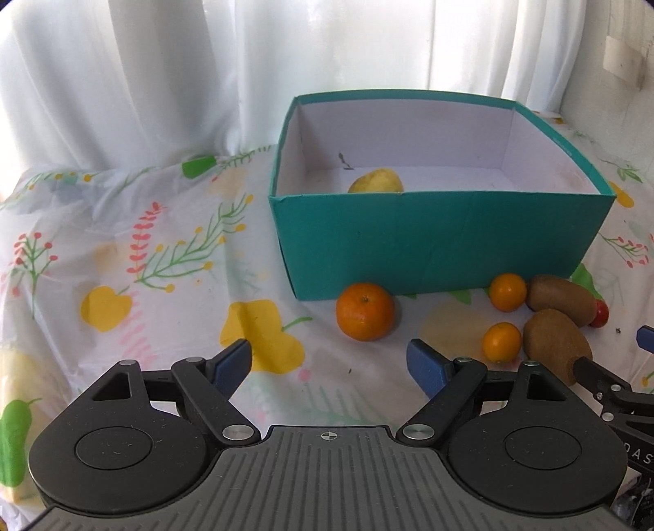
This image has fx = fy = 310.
(1) Swiping on a touchscreen showing this image from the tangerine located at [502, 340] straight over to the yellow fruit located at [382, 179], would the swipe go left or right?
1. right
2. left
Solution: 2.
(2) Would a gripper nudging the tangerine located at [502, 340] straight to the image's closest side edge push it right or left?
1. left
2. right
Solution: 2.
